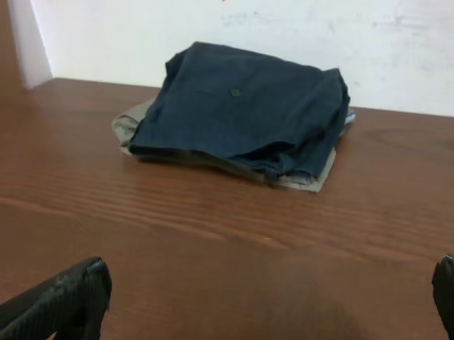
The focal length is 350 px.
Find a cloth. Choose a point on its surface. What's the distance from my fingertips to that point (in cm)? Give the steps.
Where the fingertips would meet: at (269, 274), depth ≈ 9.5 cm
Cloth: at (248, 108), depth ≈ 43.2 cm
Forward = object depth − fingertip depth = 43.2 − 9.5 = 33.7 cm
Right of the fingertips ≈ -3.0 cm
Down from the fingertips ≈ -8.8 cm
Total distance = √(forward² + right² + down²) = √(33.7² + (-3.0)² + (-8.8)²) = 35.0 cm
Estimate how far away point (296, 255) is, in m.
0.319
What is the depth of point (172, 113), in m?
0.420
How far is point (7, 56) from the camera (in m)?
0.597
